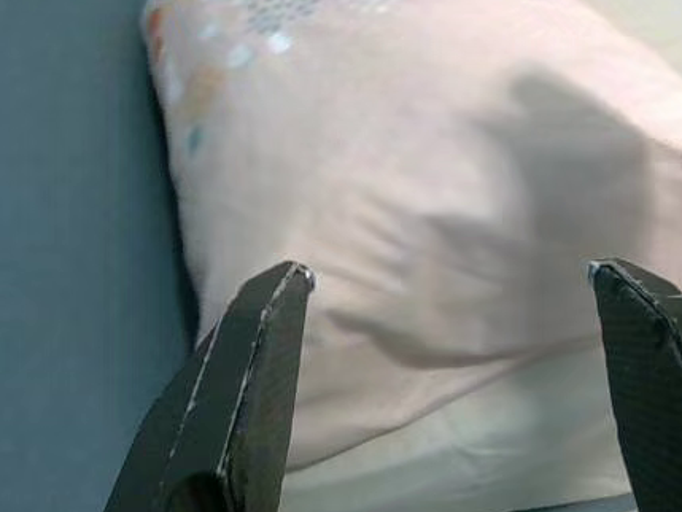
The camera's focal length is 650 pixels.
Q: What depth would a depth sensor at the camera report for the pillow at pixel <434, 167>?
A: Around 0.371 metres
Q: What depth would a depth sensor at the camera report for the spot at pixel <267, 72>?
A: Around 0.462 metres
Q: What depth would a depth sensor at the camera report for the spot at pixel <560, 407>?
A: Around 0.418 metres
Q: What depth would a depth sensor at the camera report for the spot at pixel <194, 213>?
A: Around 0.456 metres
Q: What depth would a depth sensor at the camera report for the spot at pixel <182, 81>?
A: Around 0.523 metres
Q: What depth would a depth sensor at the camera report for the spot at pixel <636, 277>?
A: Around 0.095 metres
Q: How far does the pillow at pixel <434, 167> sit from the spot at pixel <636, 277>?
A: Around 0.282 metres
